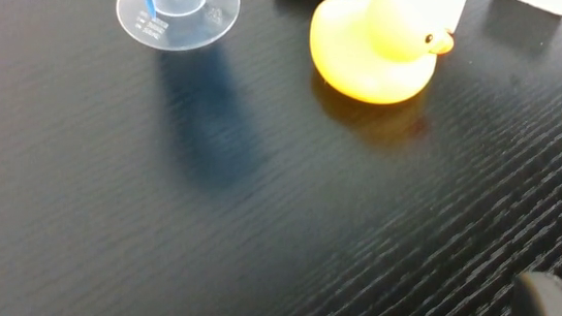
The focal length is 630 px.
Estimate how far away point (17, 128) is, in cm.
23.4
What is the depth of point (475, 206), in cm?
22.5
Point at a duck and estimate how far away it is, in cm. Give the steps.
Pixel: (377, 43)
Edges: (314, 63), (445, 28)
Span in the image = sqrt((445 - 314)^2 + (63 - 28)^2) = 136 px
Actual span ≈ 5.2 cm
Distance = focal length * actual span / span in the image = 630 * 5.2 / 136 = 24.1 cm
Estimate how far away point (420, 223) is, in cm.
22.0
